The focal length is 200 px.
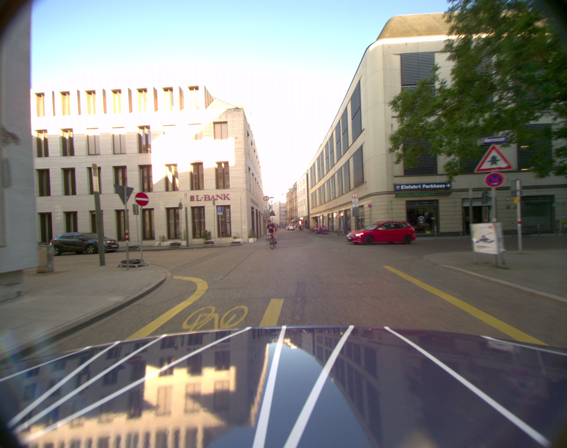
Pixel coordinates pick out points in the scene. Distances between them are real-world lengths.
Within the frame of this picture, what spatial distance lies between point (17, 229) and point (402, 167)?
21.9 meters

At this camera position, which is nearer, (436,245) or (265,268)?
(265,268)

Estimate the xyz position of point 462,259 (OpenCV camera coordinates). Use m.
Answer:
(5.97, 1.13, 6.68)

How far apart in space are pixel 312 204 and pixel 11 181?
51658 mm

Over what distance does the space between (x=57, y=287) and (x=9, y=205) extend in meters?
2.86

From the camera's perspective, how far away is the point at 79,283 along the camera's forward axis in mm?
6253

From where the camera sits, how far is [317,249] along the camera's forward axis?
34.4 feet

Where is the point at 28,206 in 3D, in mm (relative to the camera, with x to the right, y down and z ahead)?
(-5779, -442, 4486)

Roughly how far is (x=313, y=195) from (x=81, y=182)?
139 ft

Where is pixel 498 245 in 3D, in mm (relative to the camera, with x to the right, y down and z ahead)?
(11266, 1005, 10504)

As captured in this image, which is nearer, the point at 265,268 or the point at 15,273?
the point at 15,273

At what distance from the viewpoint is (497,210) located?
1780 cm

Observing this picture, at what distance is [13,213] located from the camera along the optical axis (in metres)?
4.26

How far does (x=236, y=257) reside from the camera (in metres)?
10.4

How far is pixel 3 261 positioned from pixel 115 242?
1359cm

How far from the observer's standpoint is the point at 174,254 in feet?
41.0

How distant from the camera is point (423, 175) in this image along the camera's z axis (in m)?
17.9

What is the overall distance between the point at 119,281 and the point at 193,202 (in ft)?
42.9

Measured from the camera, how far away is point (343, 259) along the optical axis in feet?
25.5

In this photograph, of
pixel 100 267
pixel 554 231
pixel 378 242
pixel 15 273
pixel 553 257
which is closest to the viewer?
pixel 15 273

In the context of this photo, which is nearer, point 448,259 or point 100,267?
point 448,259

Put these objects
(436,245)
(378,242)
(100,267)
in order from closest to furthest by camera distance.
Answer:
(100,267), (436,245), (378,242)

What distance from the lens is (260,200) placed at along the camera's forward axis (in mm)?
30961
